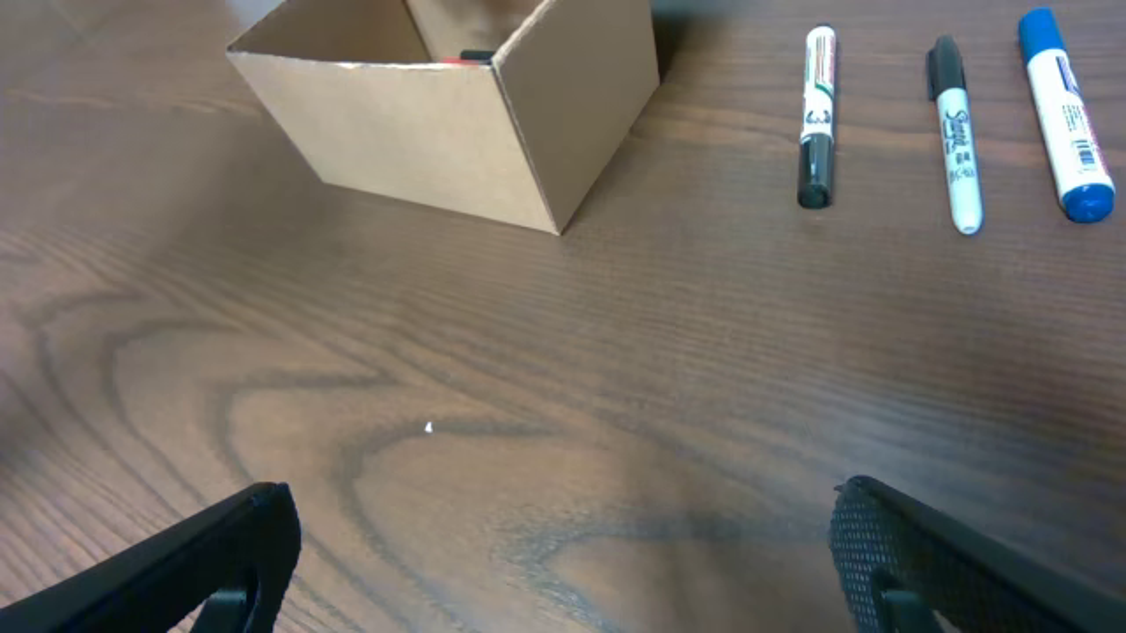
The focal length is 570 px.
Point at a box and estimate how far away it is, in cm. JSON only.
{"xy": [482, 139], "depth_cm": 26.0}
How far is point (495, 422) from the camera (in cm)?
24.2
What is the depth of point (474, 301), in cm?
28.7
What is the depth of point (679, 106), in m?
0.34
